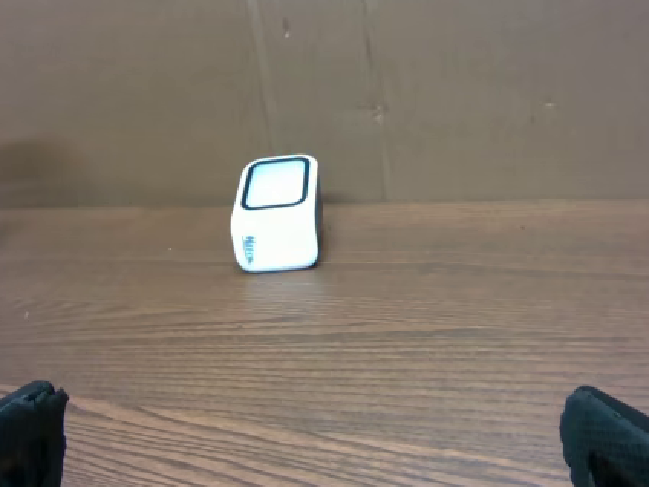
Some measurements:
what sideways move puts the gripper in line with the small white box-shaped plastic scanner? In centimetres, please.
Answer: Approximately 5.4 cm left.
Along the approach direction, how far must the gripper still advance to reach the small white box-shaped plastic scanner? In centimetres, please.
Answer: Around 42.1 cm to go.
